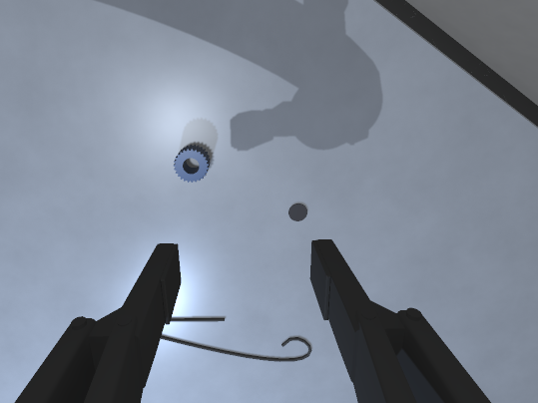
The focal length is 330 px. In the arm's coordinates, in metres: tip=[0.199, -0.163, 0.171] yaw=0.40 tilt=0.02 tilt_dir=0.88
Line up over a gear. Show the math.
Gear: at (188, 170)
Going straight down, the gripper lands at: (239, 161)
Offset right in the image ≈ -0.054 m
Offset up in the image ≈ -0.003 m
Image right, in the arm's axes = (cos(yaw), sin(yaw)) = (cos(0.40), sin(0.40)) = (0.921, 0.389)
Image up, in the arm's axes = (-sin(yaw), cos(yaw)) = (-0.389, 0.921)
Move = offset right · image right + offset up · image up = -0.054 · (0.921, 0.389) + (-0.003) · (-0.389, 0.921) = (-0.049, -0.024) m
Target = tip + move = (0.199, -0.163) + (-0.049, -0.024) = (0.150, -0.187) m
Length of the move = √((-0.049)² + (-0.024)²) = 0.055 m
Already lined up (within 0.02 m)? 0.055 ≥ 0.02, so no
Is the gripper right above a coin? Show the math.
Coin: at (297, 211)
Going straight down, the gripper lands at: (239, 161)
Offset right in the image ≈ 0.065 m
Offset up in the image ≈ -0.060 m
Image right, in the arm's axes = (cos(yaw), sin(yaw)) = (cos(0.40), sin(0.40)) = (0.921, 0.389)
Image up, in the arm's axes = (-sin(yaw), cos(yaw)) = (-0.389, 0.921)
Move = offset right · image right + offset up · image up = 0.065 · (0.921, 0.389) + (-0.060) · (-0.389, 0.921) = (0.083, -0.030) m
Target = tip + move = (0.199, -0.163) + (0.083, -0.030) = (0.282, -0.193) m
Length of the move = √(0.083² + (-0.030)²) = 0.088 m
Lined up (within 0.02 m)? 0.088 ≥ 0.02, so no
